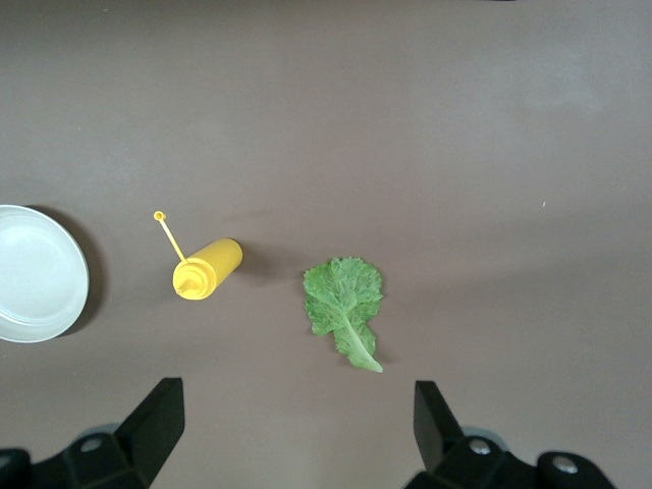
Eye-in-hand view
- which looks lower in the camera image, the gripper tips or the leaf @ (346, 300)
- the gripper tips
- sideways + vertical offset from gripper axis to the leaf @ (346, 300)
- 0.040 m right / 0.060 m down
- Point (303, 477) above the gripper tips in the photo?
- no
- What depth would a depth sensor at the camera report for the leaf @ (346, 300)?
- 0.551 m
